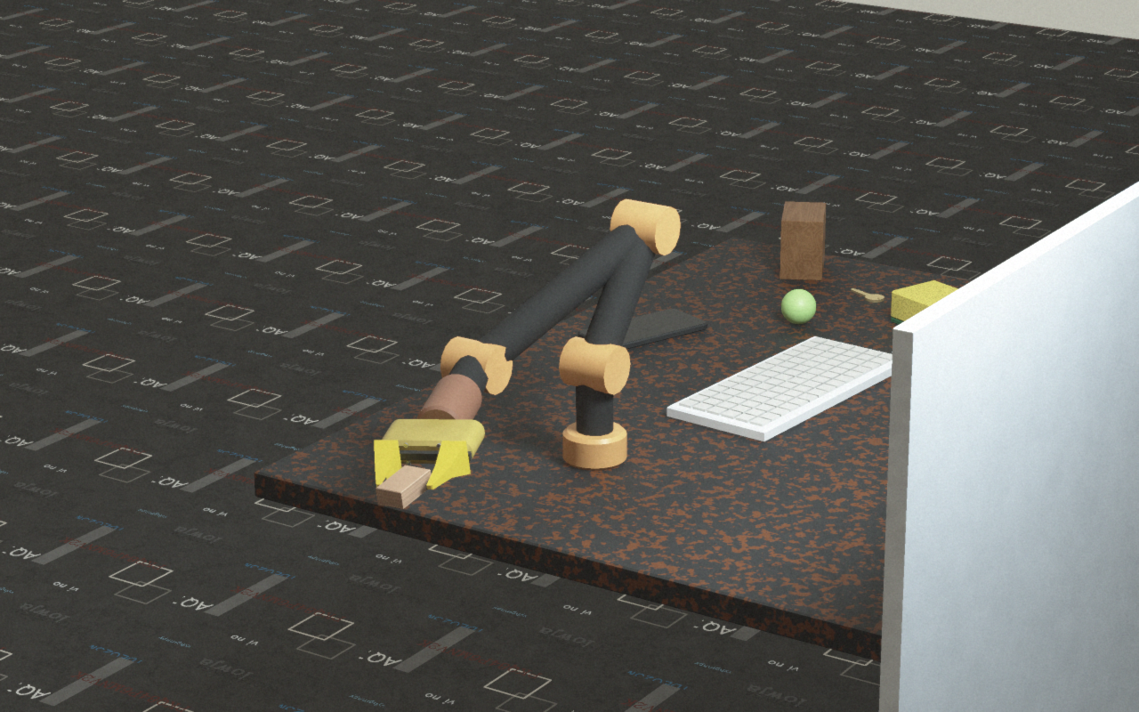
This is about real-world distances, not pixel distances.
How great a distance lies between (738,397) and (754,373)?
8.2 centimetres

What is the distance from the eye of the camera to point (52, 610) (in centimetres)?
420.2

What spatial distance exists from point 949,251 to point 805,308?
260.7 centimetres

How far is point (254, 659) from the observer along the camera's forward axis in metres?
4.038

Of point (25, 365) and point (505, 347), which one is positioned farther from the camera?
point (25, 365)

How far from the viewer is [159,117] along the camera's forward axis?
22.977ft

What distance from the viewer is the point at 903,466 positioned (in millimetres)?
2474

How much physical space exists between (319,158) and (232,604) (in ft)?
8.396

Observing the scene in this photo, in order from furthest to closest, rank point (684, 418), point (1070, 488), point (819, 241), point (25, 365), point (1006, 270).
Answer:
1. point (25, 365)
2. point (819, 241)
3. point (684, 418)
4. point (1070, 488)
5. point (1006, 270)

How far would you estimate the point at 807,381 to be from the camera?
3151mm

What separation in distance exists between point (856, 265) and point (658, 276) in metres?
0.263

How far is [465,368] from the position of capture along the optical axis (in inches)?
112.47

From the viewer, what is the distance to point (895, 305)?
337.7cm

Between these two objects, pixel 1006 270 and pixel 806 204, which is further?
pixel 806 204

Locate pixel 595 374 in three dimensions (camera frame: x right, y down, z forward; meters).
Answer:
(0.027, 0.019, 2.896)

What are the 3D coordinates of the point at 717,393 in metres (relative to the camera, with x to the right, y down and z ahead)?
(0.166, 0.042, 3.108)

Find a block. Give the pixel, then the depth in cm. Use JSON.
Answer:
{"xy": [803, 240], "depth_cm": 353.2}

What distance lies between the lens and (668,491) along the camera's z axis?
9.438 feet
